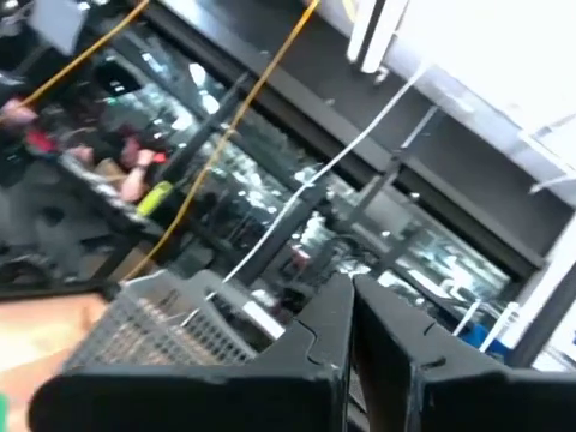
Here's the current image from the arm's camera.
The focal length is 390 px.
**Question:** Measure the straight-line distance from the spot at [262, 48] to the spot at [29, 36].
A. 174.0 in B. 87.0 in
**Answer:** B

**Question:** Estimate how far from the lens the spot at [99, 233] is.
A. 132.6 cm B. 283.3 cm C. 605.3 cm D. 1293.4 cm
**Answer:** B

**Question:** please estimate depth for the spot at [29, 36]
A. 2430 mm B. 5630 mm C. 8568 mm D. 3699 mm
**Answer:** D

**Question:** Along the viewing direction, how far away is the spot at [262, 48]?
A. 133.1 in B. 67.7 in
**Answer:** A

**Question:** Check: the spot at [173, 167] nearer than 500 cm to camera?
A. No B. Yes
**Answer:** B

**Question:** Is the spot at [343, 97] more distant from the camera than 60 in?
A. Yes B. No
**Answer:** A

